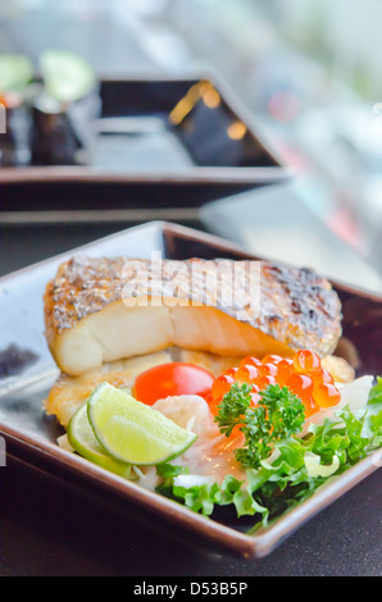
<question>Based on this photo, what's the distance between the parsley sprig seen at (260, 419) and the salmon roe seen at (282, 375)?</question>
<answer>3.0 cm.</answer>
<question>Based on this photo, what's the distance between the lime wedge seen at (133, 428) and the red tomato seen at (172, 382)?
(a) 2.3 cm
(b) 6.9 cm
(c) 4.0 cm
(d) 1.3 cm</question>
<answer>(c)</answer>
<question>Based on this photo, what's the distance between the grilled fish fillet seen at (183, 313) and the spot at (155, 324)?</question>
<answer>1.2 cm.</answer>
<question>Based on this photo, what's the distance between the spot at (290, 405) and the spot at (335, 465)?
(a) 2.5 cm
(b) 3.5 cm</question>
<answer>(a)</answer>
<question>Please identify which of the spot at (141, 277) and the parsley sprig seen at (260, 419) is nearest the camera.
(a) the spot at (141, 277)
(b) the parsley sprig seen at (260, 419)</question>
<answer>(b)</answer>
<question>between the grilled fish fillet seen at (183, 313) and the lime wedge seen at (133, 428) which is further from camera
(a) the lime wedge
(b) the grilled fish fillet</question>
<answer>(b)</answer>
